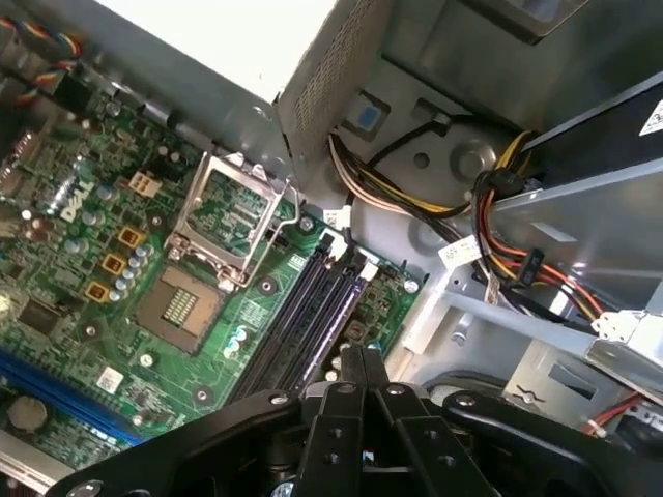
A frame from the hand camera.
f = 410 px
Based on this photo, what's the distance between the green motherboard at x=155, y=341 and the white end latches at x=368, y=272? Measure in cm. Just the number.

13.1

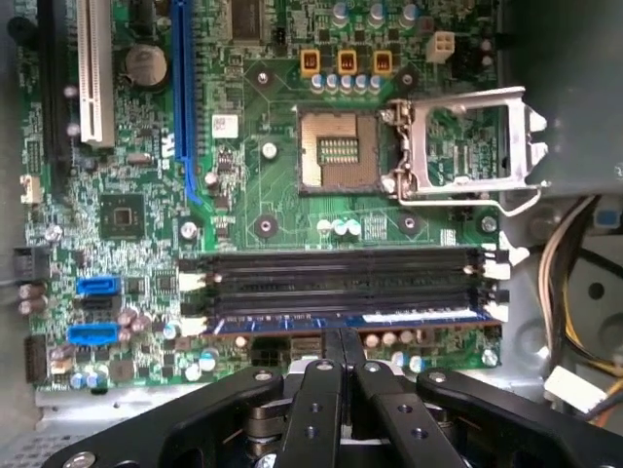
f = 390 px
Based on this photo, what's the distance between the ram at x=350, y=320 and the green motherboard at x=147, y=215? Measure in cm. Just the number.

11.4

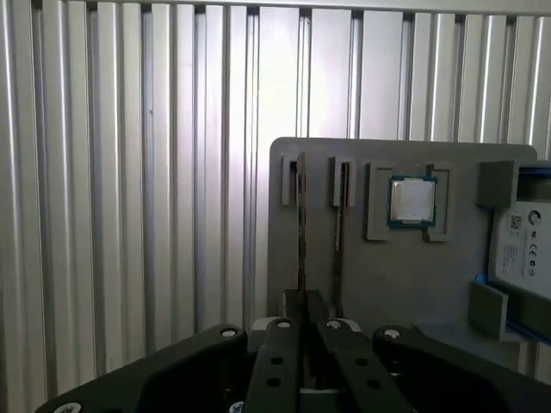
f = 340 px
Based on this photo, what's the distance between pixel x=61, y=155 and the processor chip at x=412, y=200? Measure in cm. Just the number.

26.3

